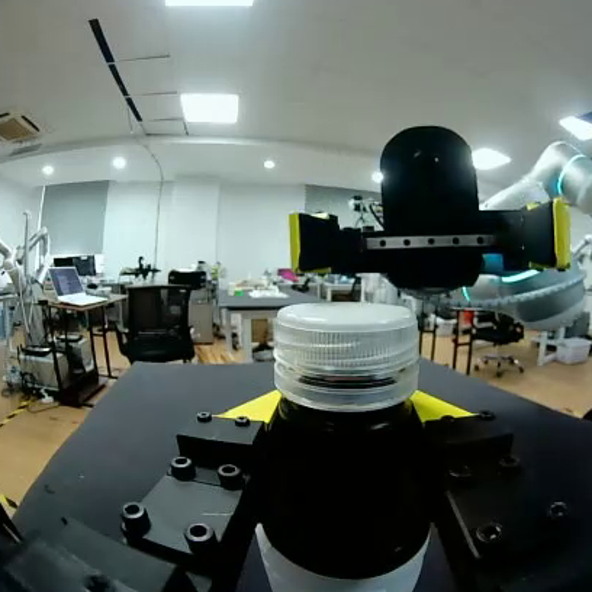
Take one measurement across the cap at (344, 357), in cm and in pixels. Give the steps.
Physical size ≈ 4.3 cm
Edge pixels: (274, 357), (418, 357)
Size in pixels = 418 - 274 = 144 px
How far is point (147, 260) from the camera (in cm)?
397.1
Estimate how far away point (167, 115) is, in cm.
245.0
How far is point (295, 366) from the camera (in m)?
0.083
